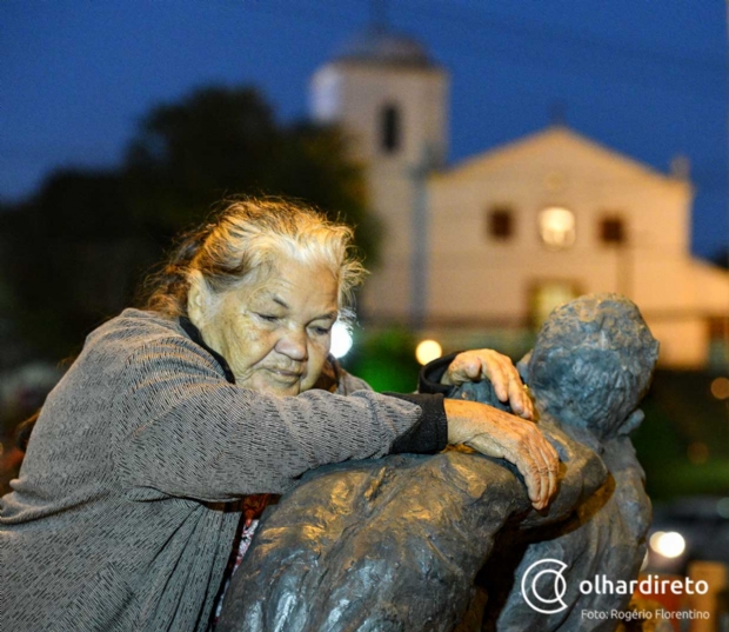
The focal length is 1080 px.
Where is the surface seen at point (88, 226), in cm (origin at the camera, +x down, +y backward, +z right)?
(-206, -2491, -635)

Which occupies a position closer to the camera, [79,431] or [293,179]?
[79,431]

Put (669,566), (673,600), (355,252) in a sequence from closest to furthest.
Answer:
(355,252), (673,600), (669,566)

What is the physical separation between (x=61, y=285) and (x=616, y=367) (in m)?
22.6

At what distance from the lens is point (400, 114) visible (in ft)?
145

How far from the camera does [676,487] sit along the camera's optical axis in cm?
2527

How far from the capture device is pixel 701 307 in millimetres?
43031

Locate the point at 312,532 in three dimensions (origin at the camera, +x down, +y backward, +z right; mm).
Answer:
(477, -2383, -115)

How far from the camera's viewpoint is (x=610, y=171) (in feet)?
143

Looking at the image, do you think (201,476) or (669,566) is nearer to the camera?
(201,476)

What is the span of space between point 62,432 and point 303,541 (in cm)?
67

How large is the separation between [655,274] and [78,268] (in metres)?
26.6

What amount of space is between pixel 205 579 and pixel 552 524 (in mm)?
991

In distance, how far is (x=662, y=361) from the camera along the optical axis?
124 ft

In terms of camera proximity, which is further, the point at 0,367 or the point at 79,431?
the point at 0,367

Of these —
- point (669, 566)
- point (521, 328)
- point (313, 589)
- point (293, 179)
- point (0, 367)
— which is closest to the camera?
point (313, 589)

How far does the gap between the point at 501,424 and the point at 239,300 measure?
2.44 ft

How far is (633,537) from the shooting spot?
10.7 ft

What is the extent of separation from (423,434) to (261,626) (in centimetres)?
60

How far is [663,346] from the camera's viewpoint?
135ft

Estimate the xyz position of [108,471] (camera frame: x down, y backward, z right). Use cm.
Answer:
(36, -250, -59)

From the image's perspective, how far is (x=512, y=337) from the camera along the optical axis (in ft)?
125

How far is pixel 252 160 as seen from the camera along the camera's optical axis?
28.4 metres
